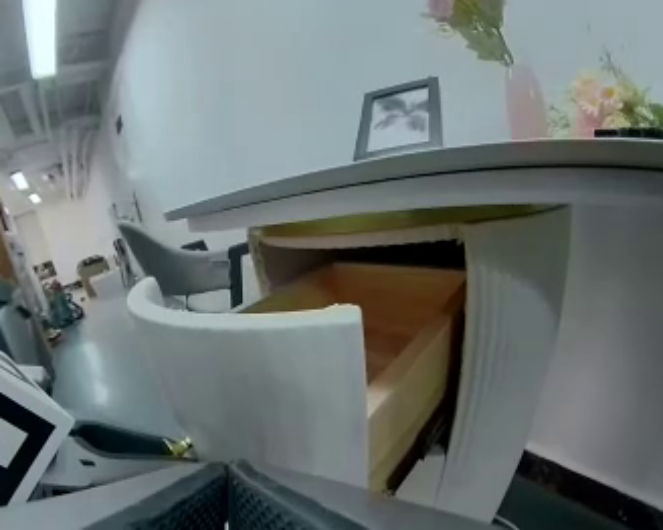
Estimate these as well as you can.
From the viewpoint of this photo, pixel (57, 259) is 3308 millimeters away.
The camera's distance to pixel (322, 33) comes out to 809 millimeters.
In this image, the depth of pixel (296, 158) is roughly 1059 millimeters.
Pixel (17, 355) lies at roughly 1016 millimeters from the camera.
